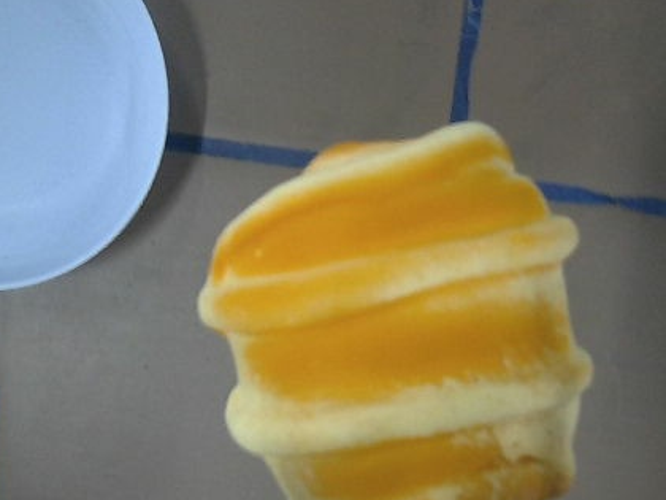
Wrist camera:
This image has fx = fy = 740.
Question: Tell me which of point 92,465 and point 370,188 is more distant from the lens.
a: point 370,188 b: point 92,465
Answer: b

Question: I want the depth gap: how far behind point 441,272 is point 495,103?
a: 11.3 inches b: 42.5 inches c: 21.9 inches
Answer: a

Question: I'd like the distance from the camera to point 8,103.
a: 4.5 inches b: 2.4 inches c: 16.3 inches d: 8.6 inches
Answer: c

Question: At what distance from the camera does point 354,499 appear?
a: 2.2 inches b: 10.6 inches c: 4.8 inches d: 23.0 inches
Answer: c

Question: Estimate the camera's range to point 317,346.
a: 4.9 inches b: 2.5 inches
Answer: a

